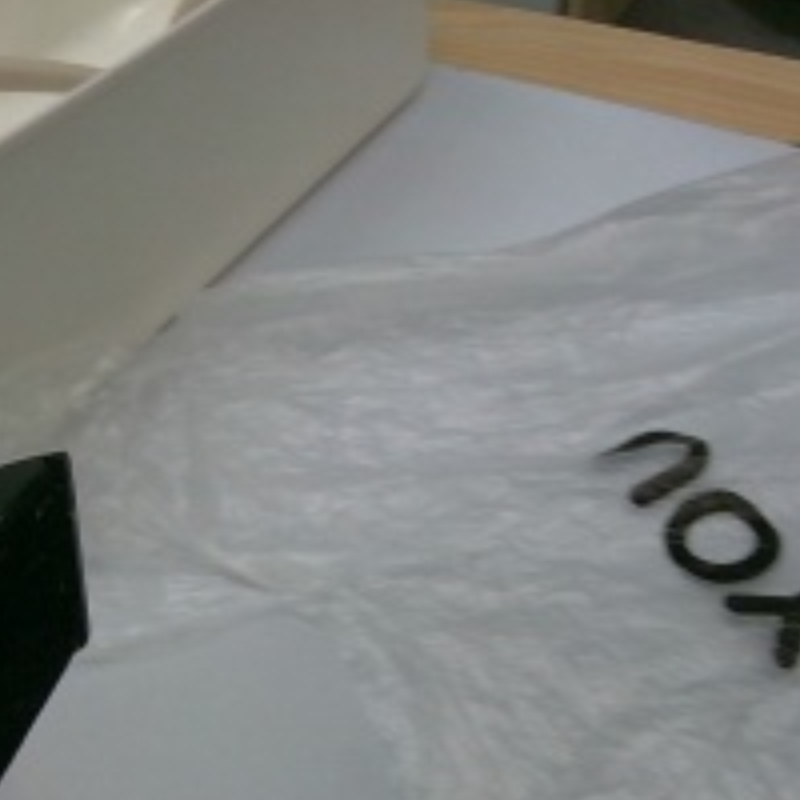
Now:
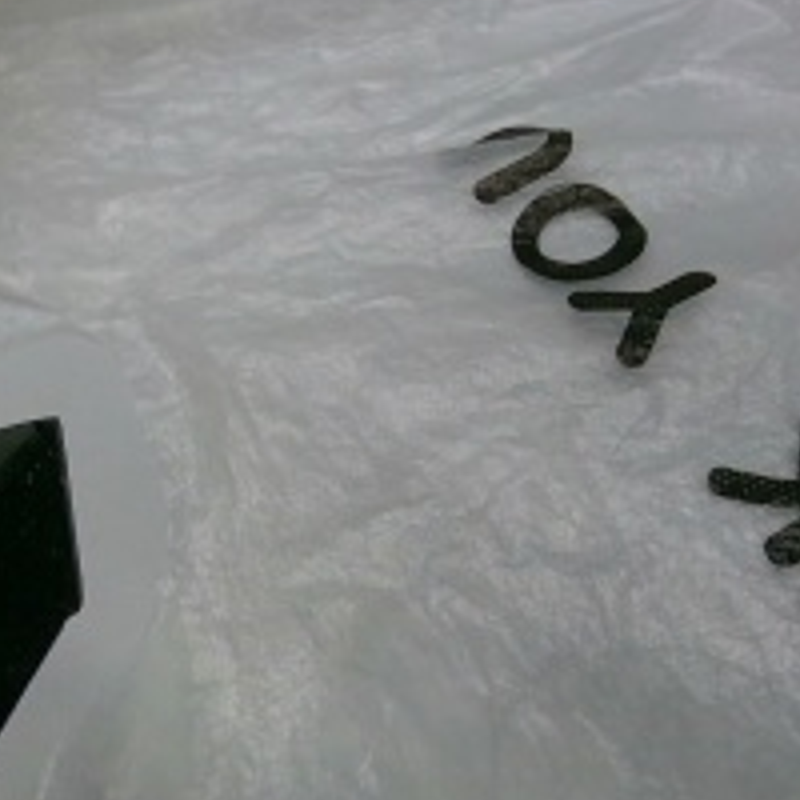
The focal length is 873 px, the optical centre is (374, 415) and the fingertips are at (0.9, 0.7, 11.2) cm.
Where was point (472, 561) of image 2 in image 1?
out of view
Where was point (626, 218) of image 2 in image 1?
[761, 521]
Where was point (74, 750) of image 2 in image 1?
out of view
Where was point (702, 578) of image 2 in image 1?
out of view
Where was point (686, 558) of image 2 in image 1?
out of view
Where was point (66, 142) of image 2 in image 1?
[267, 432]
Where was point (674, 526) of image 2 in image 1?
out of view
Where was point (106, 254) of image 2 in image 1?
[313, 540]
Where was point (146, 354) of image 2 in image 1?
[358, 637]
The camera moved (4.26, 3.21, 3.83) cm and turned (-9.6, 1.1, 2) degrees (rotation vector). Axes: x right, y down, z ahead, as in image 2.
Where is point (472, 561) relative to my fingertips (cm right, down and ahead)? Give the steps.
Same point in image 1: out of view, so can't triangulate
Depth by eye ≈ 15.5 cm
Right of the camera = (x − centre x) × depth / focal length = (472 − 374) × 15.5 / 873 = 1.7 cm
Down from the camera = (y − centre y) × depth / focal length = (561 − 415) × 15.5 / 873 = 2.6 cm
Offset = (right, down, depth) − fingertips = (1.7, 2.6, 15.5) − (0.9, 0.7, 11.2) = (0.8, 1.9, 4.3) cm
Would the fingertips close on that exact spot? no
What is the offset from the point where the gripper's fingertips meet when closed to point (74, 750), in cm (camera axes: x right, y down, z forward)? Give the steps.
Same point in image 1: out of view, so can't triangulate
Depth by eye ≈ 14.2 cm
Right of the camera = (x − centre x) × depth / focal length = (74 − 374) × 14.2 / 873 = -4.9 cm
Down from the camera = (y − centre y) × depth / focal length = (750 − 415) × 14.2 / 873 = 5.4 cm
Offset = (right, down, depth) − fingertips = (-4.9, 5.4, 14.2) − (0.9, 0.7, 11.2) = (-5.8, 4.7, 3.0) cm
Would the fingertips close on that exact spot? no
